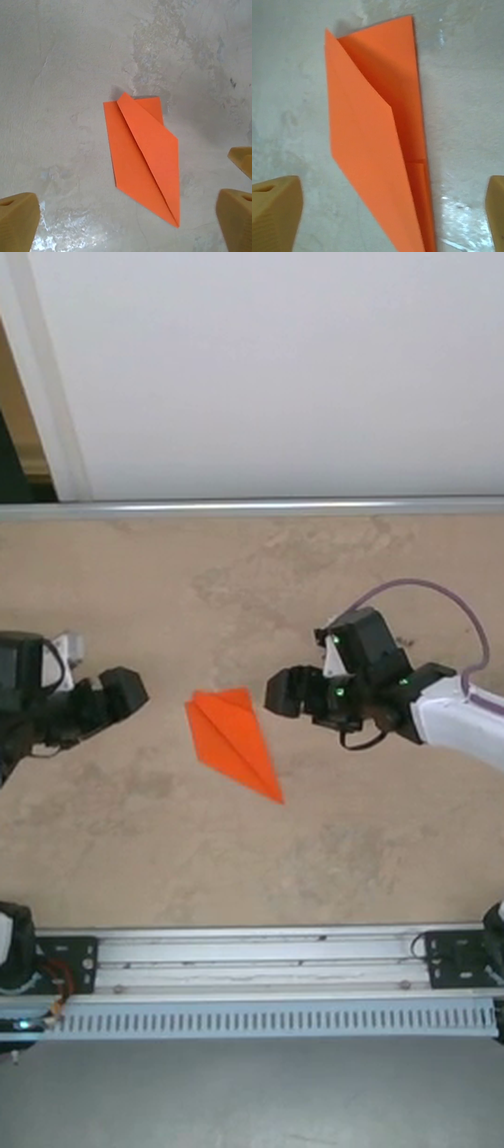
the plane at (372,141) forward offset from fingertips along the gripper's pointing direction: 9 centimetres
